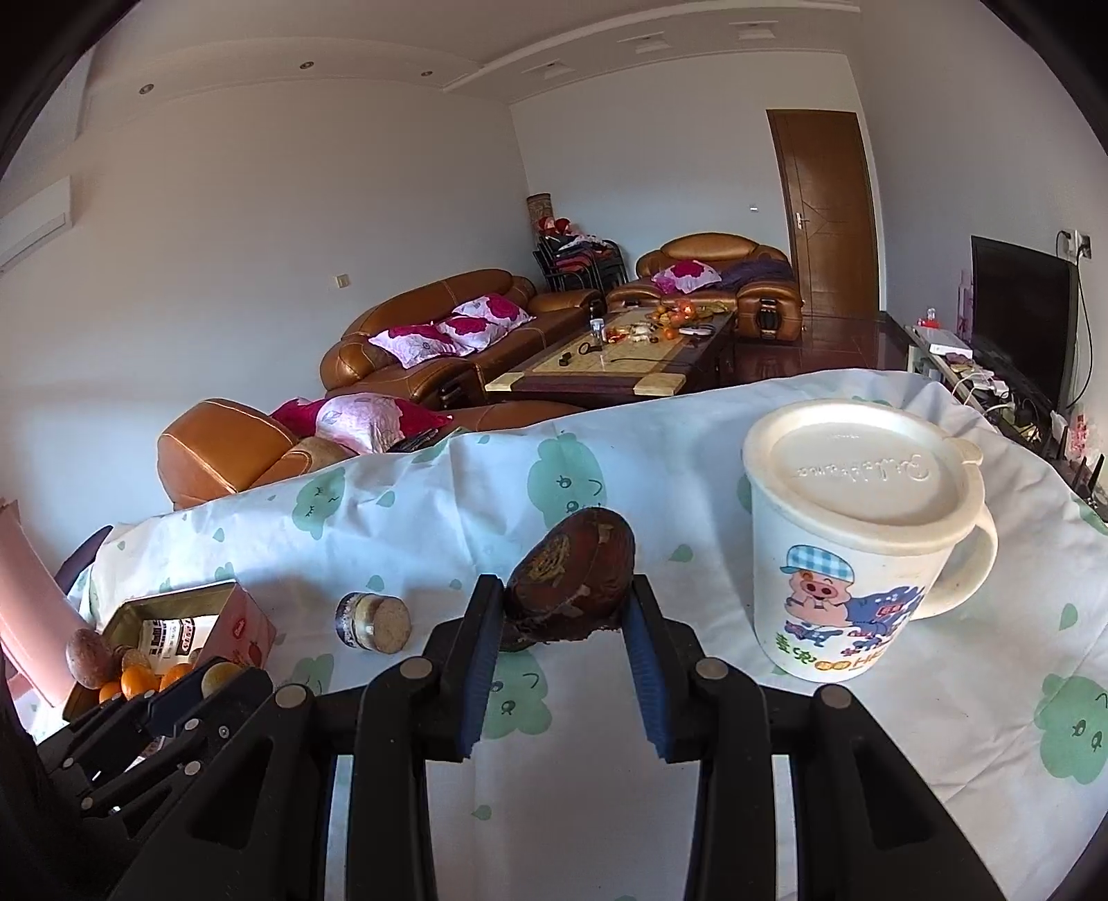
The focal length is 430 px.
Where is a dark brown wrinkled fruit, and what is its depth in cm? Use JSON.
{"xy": [567, 589], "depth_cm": 10.5}
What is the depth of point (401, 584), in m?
0.252
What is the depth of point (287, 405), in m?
1.691
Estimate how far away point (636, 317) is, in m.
2.126
